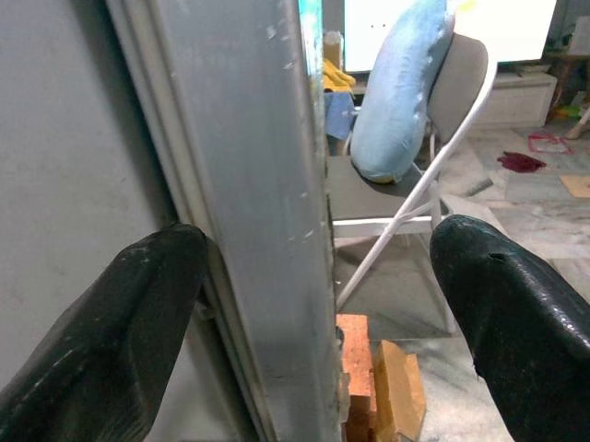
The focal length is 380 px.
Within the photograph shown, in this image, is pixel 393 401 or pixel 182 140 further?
pixel 393 401

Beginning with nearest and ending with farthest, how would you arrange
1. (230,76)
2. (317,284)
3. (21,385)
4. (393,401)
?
(21,385), (230,76), (317,284), (393,401)

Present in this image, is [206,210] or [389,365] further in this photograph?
[389,365]

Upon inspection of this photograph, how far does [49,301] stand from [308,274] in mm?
76

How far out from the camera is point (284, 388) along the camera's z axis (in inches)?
5.28

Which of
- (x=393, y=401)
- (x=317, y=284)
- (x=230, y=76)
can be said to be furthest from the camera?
(x=393, y=401)

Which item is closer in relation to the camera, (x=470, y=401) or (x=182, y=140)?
(x=182, y=140)

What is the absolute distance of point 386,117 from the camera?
88.7cm

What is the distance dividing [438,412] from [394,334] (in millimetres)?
223

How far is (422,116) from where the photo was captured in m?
0.84

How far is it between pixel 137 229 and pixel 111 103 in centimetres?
3.3

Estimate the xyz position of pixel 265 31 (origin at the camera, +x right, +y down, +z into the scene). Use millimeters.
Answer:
(-6, -37, 73)

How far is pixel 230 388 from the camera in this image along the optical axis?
0.459 feet

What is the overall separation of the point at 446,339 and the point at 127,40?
1097mm

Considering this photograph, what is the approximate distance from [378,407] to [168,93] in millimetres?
905

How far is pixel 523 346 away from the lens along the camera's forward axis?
6.5 cm

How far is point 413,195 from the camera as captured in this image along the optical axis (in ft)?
2.60

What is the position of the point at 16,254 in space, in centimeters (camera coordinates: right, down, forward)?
(-7.7, 0.9, 10.2)

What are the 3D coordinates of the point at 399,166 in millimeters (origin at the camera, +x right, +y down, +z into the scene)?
(241, -128, 886)

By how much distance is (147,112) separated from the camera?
3.28 inches

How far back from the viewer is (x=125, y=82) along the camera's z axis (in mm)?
82

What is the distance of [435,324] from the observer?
1.05 meters

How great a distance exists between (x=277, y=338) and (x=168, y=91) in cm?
7.8
